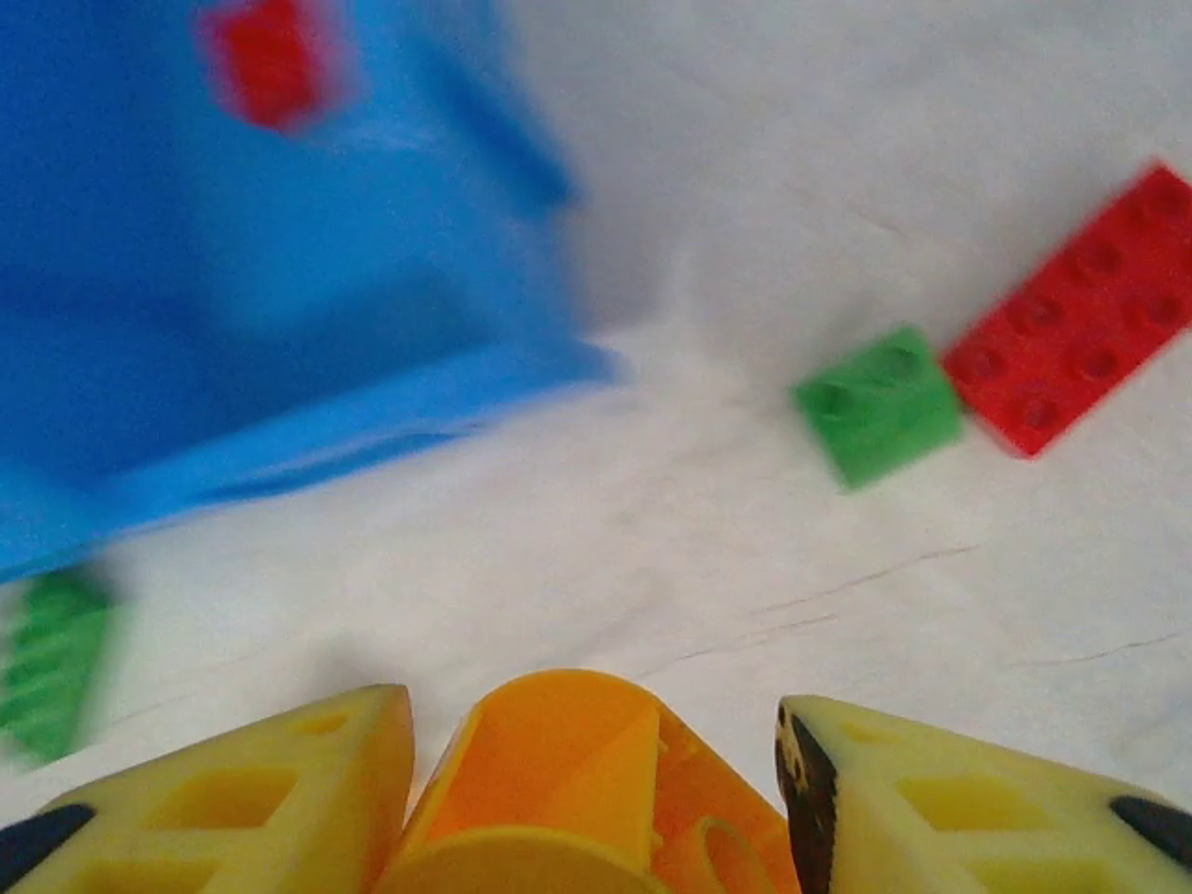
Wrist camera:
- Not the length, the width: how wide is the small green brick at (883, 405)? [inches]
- The small green brick at (883, 405): about 1.2 inches.
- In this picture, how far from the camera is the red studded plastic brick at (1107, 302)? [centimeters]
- Depth: 16.1 centimeters.
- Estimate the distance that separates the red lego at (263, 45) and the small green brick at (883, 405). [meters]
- Approximately 0.212 meters.
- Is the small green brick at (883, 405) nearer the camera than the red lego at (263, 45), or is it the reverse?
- The closer one is the small green brick.
